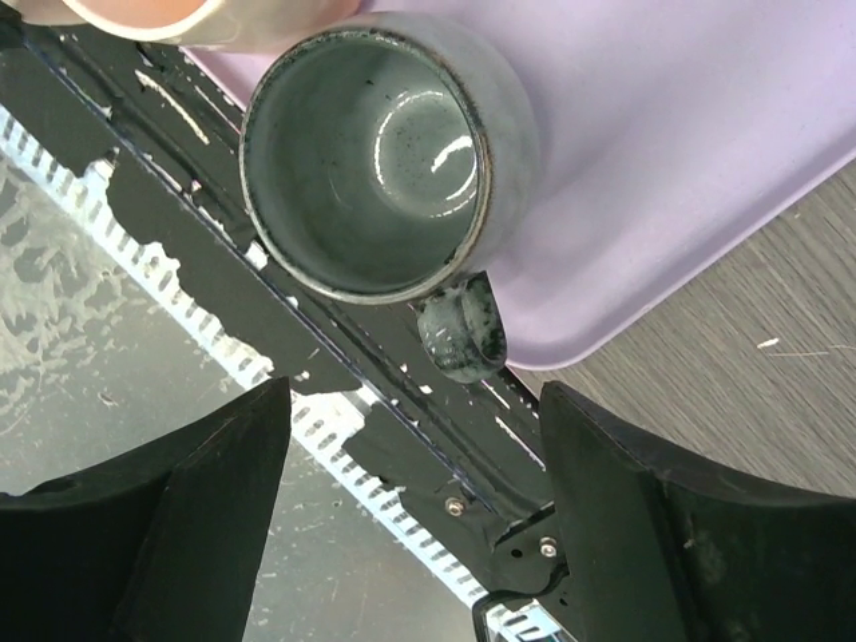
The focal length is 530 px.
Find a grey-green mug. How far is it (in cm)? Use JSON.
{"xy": [391, 137], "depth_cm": 23.3}
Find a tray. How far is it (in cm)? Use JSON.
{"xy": [690, 117], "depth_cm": 19.8}
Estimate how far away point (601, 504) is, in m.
0.099
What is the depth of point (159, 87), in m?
0.260
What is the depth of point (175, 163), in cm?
27.3
